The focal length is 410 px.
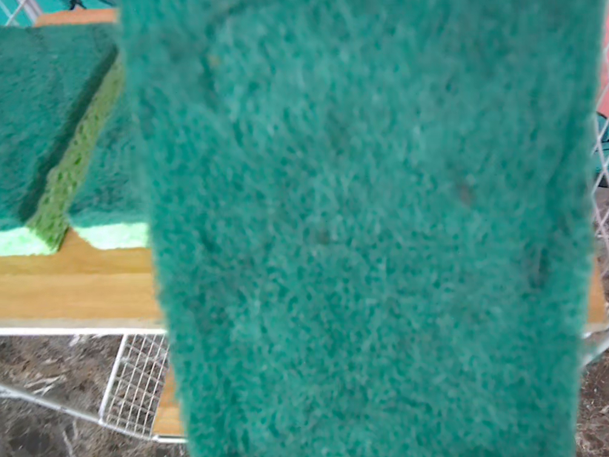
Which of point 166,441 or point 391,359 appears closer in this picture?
point 391,359

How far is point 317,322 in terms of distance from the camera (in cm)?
6.3

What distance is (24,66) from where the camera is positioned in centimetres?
22.8

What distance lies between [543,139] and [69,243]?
0.614ft

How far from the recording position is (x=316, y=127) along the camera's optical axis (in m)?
0.060

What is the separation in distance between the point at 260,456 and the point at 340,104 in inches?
2.14

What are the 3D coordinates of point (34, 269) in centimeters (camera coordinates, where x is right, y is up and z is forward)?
(-10.6, -1.7, 18.6)

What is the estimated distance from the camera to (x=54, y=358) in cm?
46.3

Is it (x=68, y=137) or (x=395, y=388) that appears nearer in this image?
(x=395, y=388)

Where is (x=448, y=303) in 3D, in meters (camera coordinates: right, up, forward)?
(0.022, -0.011, 0.058)

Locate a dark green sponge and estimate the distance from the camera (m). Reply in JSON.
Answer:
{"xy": [368, 219], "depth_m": 0.059}

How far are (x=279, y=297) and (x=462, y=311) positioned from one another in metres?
0.028

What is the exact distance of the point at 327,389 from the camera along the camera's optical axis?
0.210ft

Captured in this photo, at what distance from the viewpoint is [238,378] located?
67 millimetres

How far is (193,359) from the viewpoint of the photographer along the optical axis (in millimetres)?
69

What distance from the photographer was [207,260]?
0.217 feet

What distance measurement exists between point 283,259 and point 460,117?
3.1 centimetres

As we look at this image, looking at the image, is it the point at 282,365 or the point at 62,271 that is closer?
the point at 282,365
